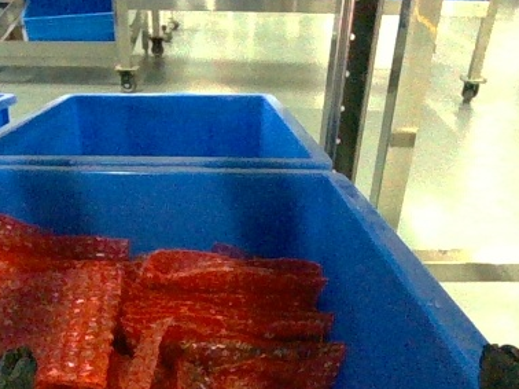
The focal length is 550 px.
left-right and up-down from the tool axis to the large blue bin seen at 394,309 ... 8.5 cm to the right, 9.7 cm down.
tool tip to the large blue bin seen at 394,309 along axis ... 15.0 cm.
